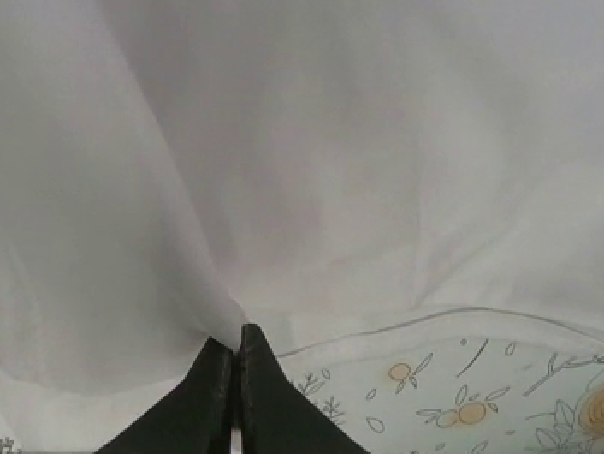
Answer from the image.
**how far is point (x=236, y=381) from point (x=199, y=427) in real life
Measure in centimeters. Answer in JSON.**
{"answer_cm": 2.4}

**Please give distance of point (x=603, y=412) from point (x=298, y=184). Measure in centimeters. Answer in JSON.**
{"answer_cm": 17.5}

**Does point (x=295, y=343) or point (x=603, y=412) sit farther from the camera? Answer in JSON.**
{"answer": "point (x=603, y=412)"}

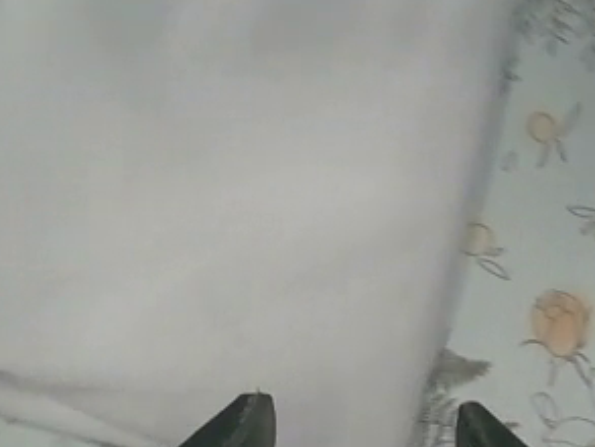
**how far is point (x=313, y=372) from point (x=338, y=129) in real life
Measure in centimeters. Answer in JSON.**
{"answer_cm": 6.9}

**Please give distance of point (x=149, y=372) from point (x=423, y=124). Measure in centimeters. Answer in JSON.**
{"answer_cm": 10.4}

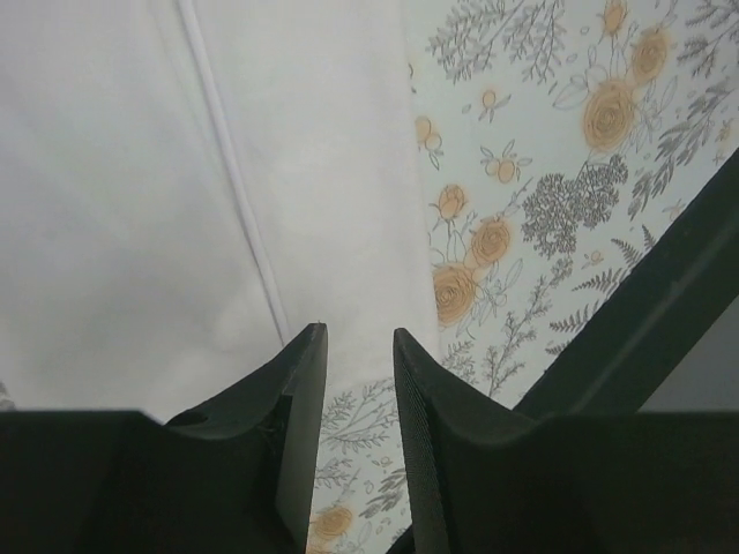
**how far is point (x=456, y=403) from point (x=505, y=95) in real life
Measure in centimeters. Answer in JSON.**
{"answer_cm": 21.2}

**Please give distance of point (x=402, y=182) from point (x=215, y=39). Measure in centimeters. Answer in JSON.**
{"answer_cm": 11.0}

